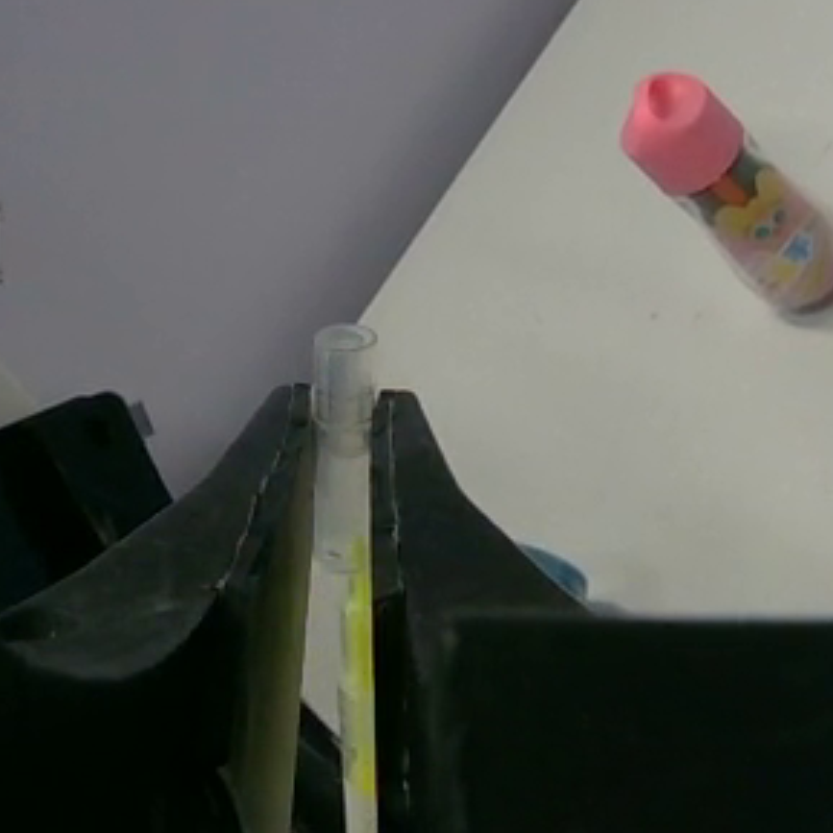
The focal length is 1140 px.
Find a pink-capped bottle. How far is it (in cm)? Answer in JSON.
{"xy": [687, 139], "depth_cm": 44.3}
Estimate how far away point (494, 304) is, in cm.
68.9
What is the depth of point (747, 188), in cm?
46.1
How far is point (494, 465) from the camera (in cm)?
60.1
